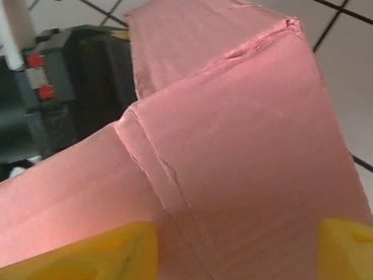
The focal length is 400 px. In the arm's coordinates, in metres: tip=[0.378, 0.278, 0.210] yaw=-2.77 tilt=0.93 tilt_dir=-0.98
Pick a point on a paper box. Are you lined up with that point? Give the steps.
Paper box: pixel (237, 140)
Going straight down, the gripper lands at: (240, 242)
Offset right in the image ≈ 0.004 m
Offset up in the image ≈ 0.020 m
Image right, in the arm's axes = (cos(yaw), sin(yaw)) = (cos(-2.77), sin(-2.77)) = (-0.932, -0.363)
Image up, in the arm's axes = (-sin(yaw), cos(yaw)) = (0.363, -0.932)
Move = offset right × image right + offset up × image up = 0.004 × (-0.932, -0.363) + 0.020 × (0.363, -0.932) = (0.004, -0.020) m
Target = tip + move = (0.378, 0.278) + (0.004, -0.020) = (0.382, 0.258) m
Length of the move = √(0.004² + (-0.020)²) = 0.02040 m
Lined up (within 0.02 m)? 0.02040 ≥ 0.02, so no
